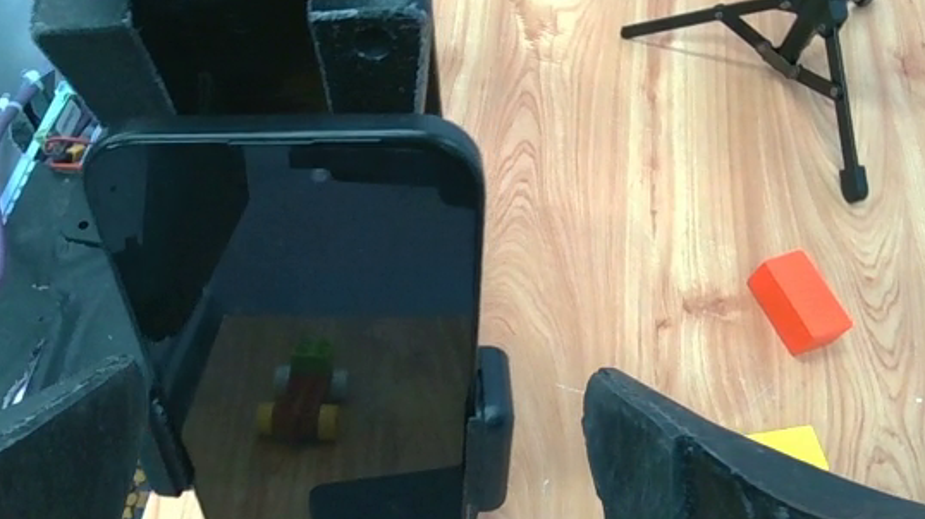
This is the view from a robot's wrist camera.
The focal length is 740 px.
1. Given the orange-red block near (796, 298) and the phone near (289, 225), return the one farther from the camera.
The orange-red block
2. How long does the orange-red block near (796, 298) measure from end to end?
2.1 in
